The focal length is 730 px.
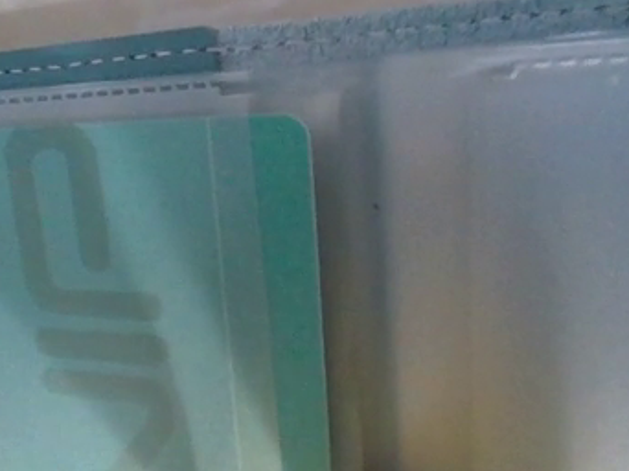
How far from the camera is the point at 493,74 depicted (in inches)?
2.99

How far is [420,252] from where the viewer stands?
8.2 cm

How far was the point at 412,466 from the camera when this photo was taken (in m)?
0.088

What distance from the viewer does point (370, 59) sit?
8.1 cm

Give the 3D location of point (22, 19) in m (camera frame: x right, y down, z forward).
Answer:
(-0.040, -0.030, 0.098)

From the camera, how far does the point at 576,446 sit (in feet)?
0.265

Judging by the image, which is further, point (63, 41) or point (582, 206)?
point (63, 41)

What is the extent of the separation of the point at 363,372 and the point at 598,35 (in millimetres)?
45

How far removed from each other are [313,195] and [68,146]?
0.108 feet

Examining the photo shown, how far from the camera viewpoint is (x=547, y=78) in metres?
0.074

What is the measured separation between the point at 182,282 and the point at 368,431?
0.029 metres

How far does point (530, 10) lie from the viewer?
77mm

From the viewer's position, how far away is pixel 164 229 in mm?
87

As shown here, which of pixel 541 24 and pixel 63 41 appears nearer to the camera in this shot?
pixel 541 24

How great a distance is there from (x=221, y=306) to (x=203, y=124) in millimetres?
22

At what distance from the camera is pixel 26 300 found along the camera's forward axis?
0.318 ft

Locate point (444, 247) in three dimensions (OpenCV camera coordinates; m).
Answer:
(0.014, 0.001, 0.081)

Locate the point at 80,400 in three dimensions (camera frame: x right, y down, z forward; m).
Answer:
(-0.032, 0.023, 0.097)

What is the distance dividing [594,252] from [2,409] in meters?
0.083

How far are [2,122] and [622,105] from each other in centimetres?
7.4
